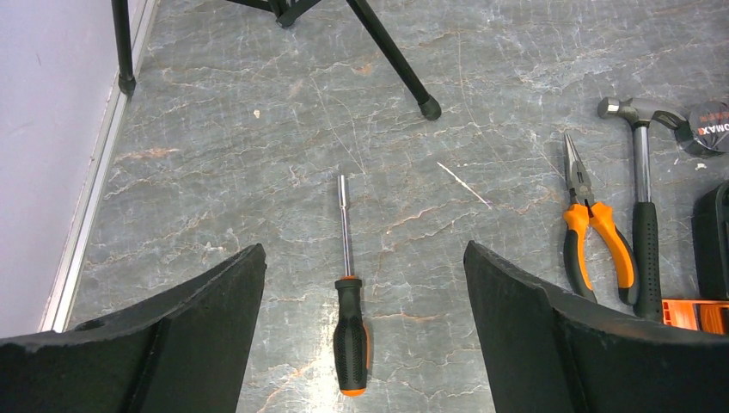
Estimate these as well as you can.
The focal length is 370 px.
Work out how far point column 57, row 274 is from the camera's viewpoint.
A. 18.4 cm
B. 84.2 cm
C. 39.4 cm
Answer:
C
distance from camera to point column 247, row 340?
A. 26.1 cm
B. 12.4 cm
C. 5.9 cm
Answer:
B
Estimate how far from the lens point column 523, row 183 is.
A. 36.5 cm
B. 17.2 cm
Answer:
A
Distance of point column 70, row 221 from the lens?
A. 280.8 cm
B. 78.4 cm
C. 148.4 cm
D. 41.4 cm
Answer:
D
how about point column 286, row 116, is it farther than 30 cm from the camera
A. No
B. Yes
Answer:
B
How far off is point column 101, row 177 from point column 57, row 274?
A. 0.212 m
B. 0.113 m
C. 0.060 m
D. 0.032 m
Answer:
B
